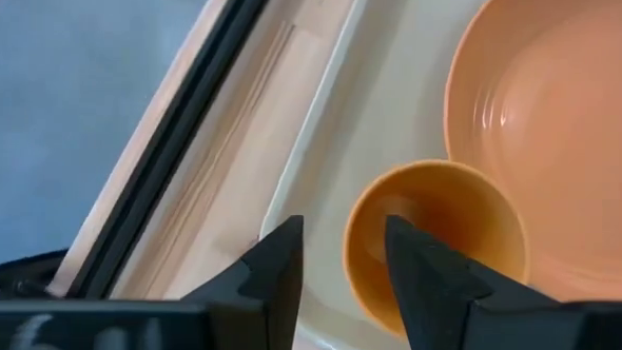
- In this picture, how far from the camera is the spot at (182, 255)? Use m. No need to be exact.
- Depth: 0.26 m.
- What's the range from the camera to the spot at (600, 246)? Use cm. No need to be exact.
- The spot at (600, 246) sits about 22 cm away.
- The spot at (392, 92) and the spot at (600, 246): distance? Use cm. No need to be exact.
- Around 17 cm, point to point.
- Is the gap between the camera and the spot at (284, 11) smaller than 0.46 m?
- yes
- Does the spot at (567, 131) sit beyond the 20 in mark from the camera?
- no
